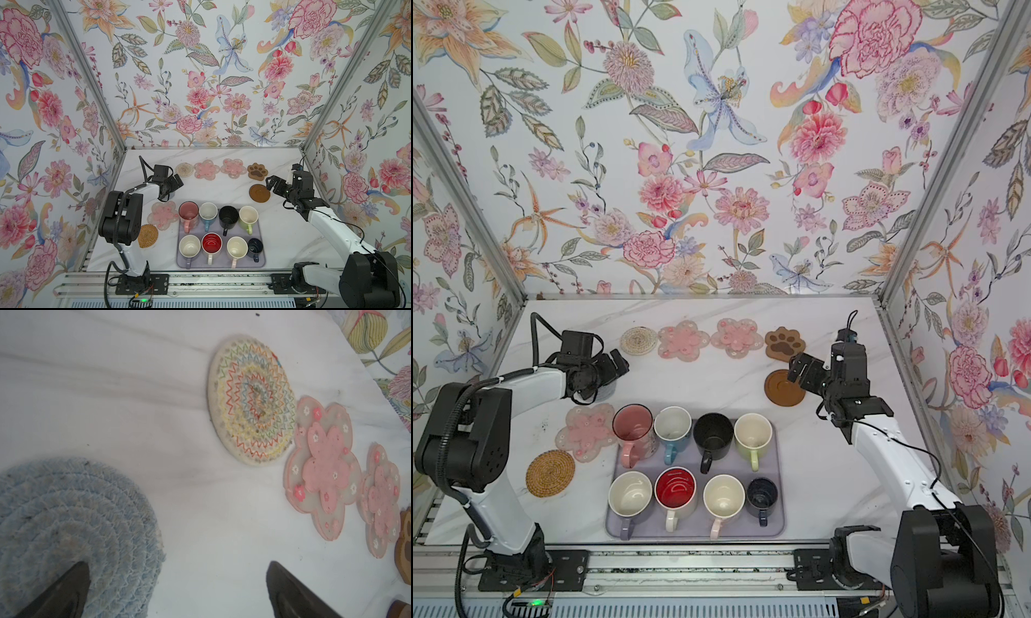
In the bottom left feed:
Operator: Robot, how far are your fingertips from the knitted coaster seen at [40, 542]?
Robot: roughly 2.8 in
